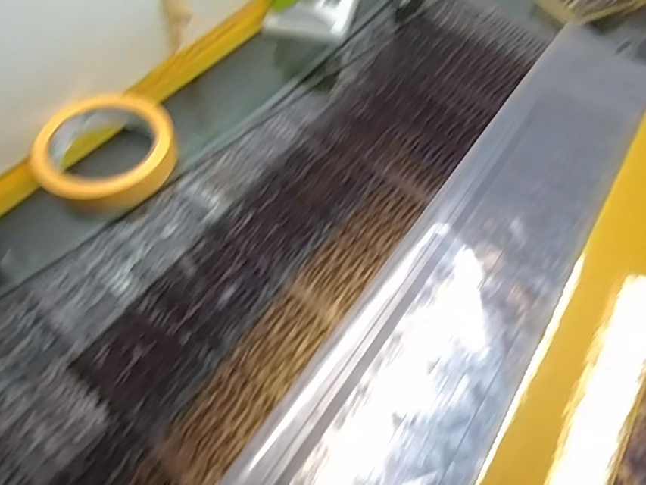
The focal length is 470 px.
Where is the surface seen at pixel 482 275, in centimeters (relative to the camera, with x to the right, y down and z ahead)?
(10.5, 2.2, 31.3)

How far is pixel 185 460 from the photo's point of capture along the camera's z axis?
0.252 metres

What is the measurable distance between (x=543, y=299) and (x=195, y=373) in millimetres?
223

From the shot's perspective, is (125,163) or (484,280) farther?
(125,163)

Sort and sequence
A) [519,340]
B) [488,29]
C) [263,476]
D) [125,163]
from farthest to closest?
[488,29]
[125,163]
[519,340]
[263,476]

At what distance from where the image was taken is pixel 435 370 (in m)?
0.280

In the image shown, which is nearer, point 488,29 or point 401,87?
point 401,87

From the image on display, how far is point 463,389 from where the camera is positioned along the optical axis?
10.80 inches

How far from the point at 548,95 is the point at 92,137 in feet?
1.240

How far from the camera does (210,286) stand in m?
0.311

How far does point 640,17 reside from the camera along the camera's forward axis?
1.623 ft

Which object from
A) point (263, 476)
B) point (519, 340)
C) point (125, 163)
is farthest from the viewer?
point (125, 163)

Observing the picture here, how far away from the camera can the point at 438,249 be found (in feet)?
1.043

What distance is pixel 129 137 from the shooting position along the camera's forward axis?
15.38 inches

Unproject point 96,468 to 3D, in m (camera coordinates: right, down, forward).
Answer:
(-0.120, 0.120, 0.250)

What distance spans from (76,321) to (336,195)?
194mm

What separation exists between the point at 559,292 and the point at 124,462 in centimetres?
28.0

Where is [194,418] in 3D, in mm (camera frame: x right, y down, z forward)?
(-72, 98, 263)

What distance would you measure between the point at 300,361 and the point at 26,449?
154 mm

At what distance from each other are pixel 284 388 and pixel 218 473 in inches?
2.18

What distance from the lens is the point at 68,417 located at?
0.866 feet

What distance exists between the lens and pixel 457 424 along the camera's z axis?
0.263 metres

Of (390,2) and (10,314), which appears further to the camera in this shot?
(390,2)
